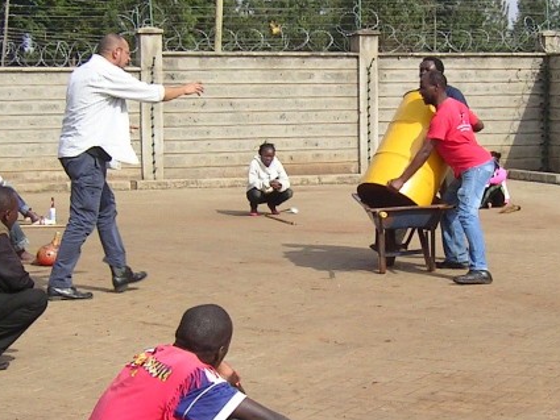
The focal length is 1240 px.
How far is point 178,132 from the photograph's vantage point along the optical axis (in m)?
21.8

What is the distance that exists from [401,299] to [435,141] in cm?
156

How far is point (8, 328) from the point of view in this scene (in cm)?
762

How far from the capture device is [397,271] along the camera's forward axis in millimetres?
11319

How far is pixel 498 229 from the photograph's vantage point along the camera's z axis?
14.7 meters

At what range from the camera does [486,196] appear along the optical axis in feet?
54.9

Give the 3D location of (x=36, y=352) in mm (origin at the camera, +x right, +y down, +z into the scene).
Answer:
(-1574, 926, 8180)

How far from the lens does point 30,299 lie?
7.56 meters

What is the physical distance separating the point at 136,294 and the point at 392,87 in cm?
1356

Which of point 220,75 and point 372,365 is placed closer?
point 372,365

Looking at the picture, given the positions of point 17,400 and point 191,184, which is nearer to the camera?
point 17,400

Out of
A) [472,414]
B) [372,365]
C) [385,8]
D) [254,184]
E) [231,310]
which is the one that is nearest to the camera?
[472,414]

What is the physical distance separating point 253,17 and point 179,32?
1161 cm

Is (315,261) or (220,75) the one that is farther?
(220,75)

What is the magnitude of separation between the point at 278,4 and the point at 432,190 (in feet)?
125

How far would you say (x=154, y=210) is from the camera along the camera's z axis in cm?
1805

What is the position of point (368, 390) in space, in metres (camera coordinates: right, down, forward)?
(0.50, 1.02, 6.96)

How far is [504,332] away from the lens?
8491 mm

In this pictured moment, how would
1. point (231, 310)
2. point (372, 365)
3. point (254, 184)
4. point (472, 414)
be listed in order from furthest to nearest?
point (254, 184), point (231, 310), point (372, 365), point (472, 414)

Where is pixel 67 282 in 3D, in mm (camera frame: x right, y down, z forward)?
(-1664, 575, 9941)

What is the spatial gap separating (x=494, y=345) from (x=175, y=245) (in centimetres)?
609

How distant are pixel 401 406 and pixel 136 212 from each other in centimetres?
1146

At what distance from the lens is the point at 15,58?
22.0 m
